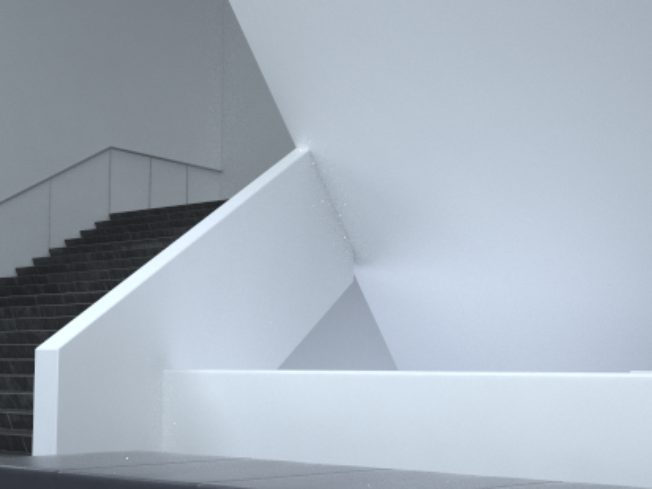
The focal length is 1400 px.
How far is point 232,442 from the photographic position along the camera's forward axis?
12314 millimetres

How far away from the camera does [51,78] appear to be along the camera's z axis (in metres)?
21.7

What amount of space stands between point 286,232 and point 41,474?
851cm

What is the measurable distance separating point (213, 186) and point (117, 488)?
18569 millimetres

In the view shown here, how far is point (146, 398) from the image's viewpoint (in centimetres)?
1272

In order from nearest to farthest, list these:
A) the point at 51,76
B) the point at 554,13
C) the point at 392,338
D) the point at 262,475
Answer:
the point at 262,475
the point at 554,13
the point at 392,338
the point at 51,76

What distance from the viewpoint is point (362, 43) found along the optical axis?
14.2 meters

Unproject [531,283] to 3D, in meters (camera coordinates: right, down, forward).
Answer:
(2.33, 0.44, 16.01)

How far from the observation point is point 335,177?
17.0 meters

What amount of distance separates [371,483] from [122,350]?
576cm

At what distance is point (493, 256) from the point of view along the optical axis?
1607 centimetres

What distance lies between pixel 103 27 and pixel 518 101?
11.3 m

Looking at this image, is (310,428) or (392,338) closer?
(310,428)

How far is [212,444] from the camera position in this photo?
1251 centimetres

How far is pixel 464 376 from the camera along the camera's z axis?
415 inches

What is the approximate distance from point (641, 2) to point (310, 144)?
6.20 metres

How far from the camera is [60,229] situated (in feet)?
71.4

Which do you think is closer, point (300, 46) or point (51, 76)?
point (300, 46)

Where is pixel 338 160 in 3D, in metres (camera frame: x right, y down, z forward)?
(0.15, -1.00, 16.56)

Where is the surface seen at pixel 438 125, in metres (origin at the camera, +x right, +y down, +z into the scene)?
(1.17, -1.24, 14.57)

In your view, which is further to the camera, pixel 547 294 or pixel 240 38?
pixel 240 38

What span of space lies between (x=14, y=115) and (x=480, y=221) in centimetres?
846

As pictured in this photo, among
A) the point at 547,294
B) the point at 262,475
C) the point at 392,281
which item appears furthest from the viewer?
the point at 392,281
